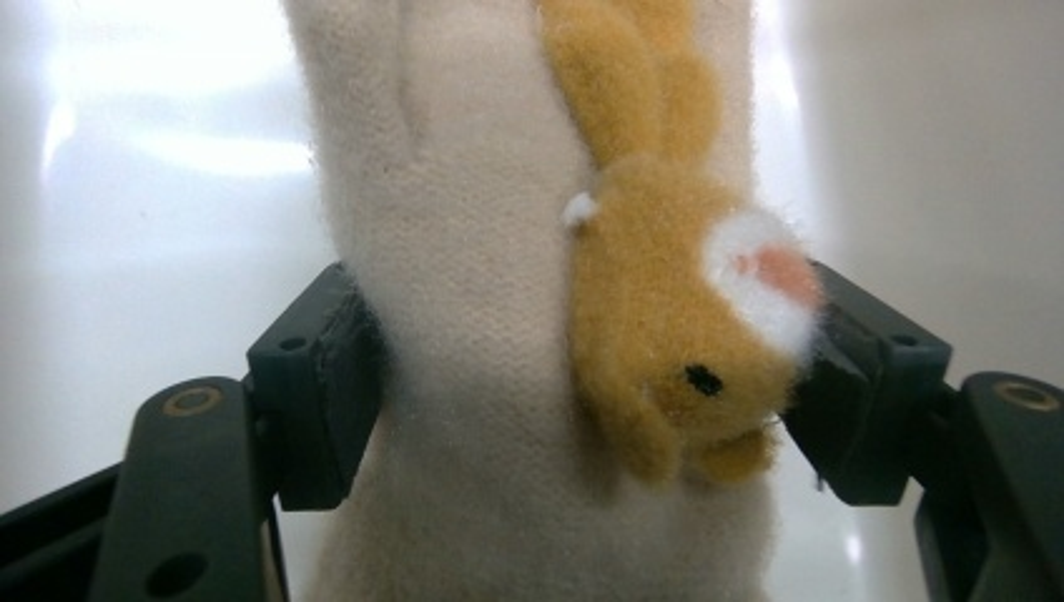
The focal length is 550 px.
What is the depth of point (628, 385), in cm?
7.0
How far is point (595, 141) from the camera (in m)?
0.07
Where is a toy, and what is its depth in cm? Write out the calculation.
Pixel: (696, 289)
Endpoints: (575, 246), (784, 227)
Size in the image = sqrt((784 - 575)^2 + (246 - 227)^2) = 210 px
True size ≈ 2.7 cm
Depth = focal length * true size / size in the image = 550 * 2.7 / 210 = 7.1 cm
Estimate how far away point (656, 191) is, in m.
0.07
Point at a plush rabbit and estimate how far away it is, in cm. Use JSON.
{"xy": [498, 510], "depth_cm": 7.5}
